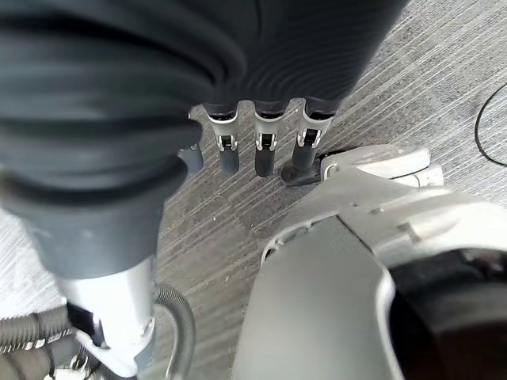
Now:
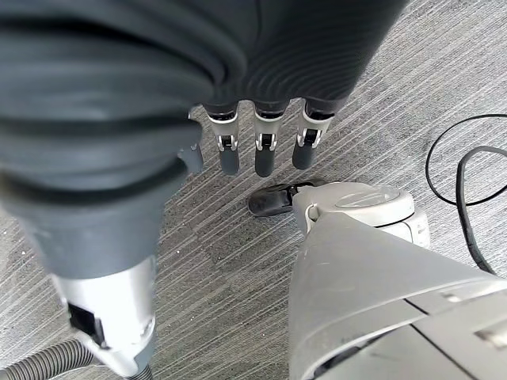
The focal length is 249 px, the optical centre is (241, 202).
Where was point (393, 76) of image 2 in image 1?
[440, 34]
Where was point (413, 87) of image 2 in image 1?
[462, 45]
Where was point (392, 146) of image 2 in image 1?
[436, 111]
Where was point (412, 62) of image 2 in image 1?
[462, 17]
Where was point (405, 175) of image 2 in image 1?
[449, 141]
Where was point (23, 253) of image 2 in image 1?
hidden
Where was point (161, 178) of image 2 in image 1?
on the gripper
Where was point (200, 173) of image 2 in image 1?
hidden
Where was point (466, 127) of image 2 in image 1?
out of view
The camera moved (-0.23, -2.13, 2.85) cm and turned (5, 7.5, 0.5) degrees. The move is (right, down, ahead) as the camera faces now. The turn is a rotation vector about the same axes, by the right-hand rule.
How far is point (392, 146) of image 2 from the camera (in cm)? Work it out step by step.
Match in image 1: (436, 111)
Lens distortion: small
With the camera's turn undone = (436, 111) rotated by (-5, -7.5, -0.5) degrees = (383, 140)
Parallax in x = 383 − 392 = -9 px, too small to triangulate
Estimated depth ≈ 55.9 cm
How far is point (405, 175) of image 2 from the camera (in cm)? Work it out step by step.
Match in image 1: (449, 141)
Lens distortion: small
With the camera's turn undone = (449, 141) rotated by (-5, -7.5, -0.5) degrees = (396, 167)
Parallax in x = 396 − 405 = -9 px, too small to triangulate
Estimated depth ≈ 55.9 cm
